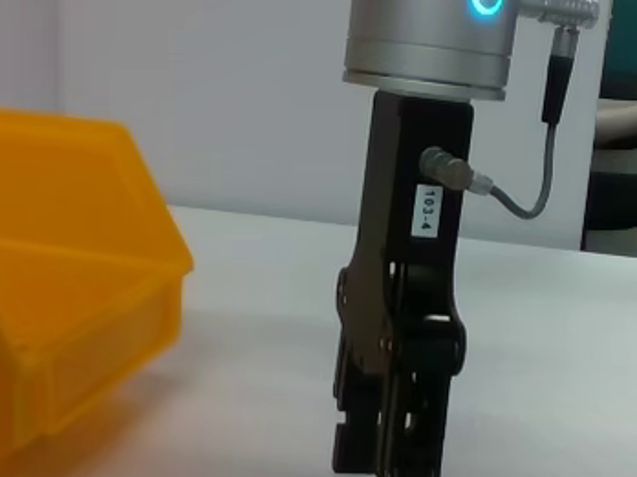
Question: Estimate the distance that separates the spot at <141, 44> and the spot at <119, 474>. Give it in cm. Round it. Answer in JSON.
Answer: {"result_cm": 46}

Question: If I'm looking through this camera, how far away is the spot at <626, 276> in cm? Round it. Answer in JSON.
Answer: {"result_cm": 73}

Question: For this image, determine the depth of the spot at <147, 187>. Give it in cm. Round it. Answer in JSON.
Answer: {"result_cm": 51}

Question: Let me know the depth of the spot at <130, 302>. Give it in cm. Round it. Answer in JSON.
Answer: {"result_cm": 46}

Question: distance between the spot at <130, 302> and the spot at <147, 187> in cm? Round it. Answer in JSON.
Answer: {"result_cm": 7}

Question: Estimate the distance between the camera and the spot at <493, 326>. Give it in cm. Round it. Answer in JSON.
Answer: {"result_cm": 63}

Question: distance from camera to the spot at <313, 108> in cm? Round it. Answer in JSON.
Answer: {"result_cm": 82}

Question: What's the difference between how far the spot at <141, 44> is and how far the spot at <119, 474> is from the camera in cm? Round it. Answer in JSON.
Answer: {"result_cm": 39}

